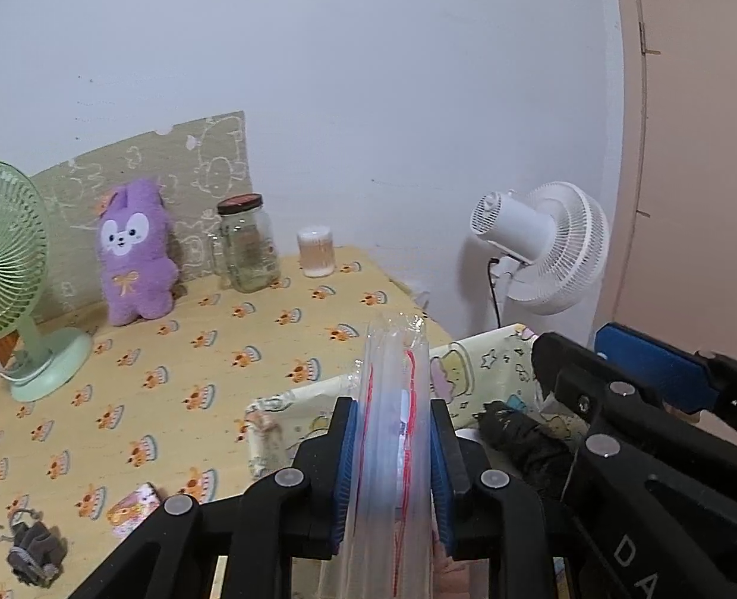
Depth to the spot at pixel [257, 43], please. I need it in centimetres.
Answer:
48.8 cm
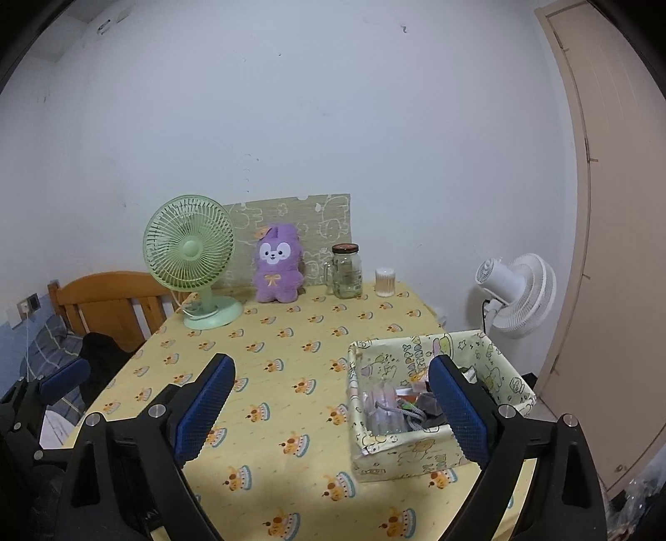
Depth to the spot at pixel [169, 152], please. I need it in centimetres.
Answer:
62.6 cm
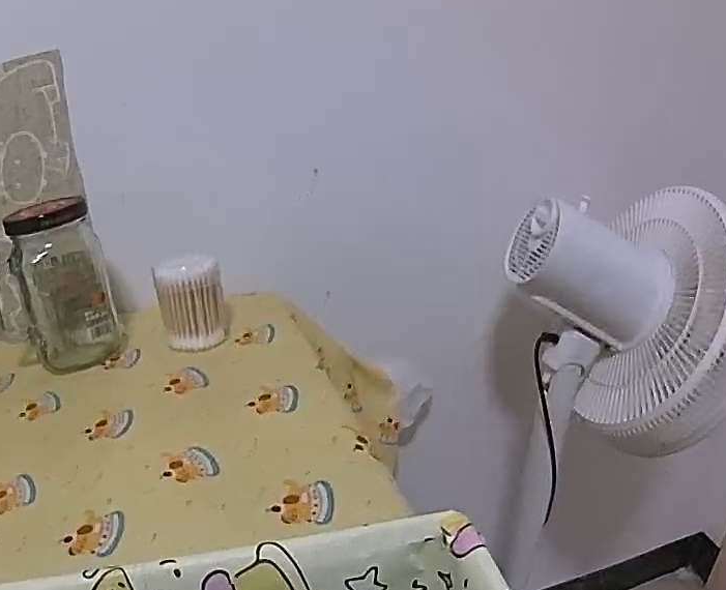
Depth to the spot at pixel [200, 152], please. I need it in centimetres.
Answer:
60.2 cm
